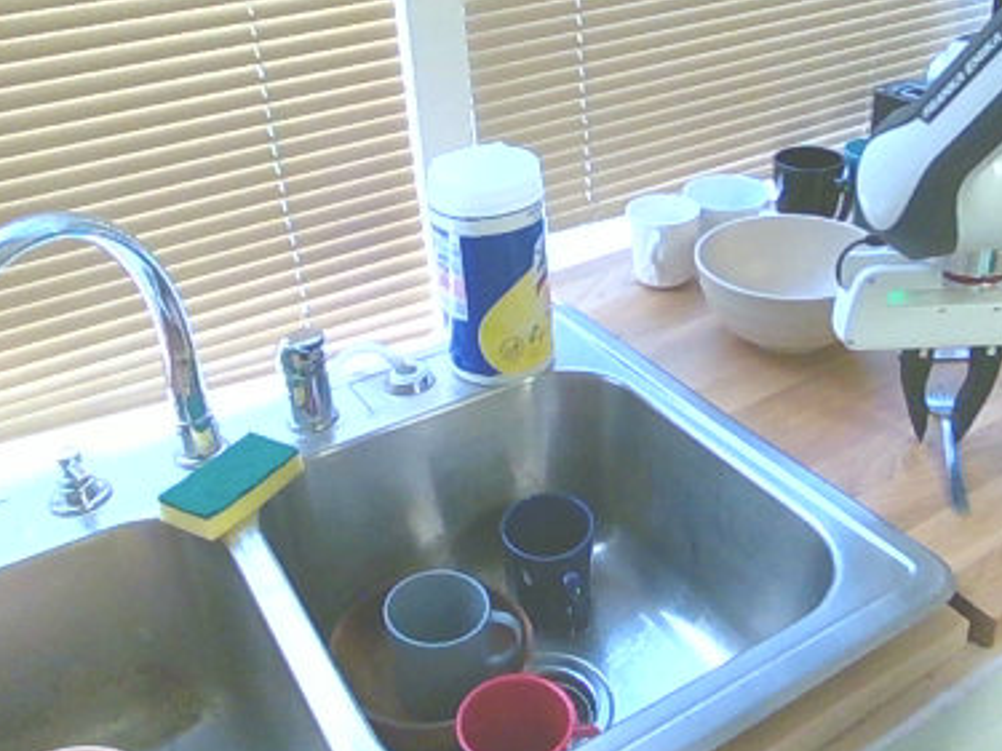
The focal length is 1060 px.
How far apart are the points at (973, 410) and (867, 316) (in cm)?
14.0
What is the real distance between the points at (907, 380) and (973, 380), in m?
0.06
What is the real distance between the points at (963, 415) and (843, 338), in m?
0.15
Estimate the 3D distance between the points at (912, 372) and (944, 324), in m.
0.05
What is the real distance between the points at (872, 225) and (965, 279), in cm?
15.9
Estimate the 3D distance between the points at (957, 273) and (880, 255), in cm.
5.9
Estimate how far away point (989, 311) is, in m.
0.84
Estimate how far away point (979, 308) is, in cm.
83.6
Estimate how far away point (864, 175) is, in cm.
70.4
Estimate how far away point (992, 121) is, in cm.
59.2
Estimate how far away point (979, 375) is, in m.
0.87
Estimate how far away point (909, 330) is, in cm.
84.2
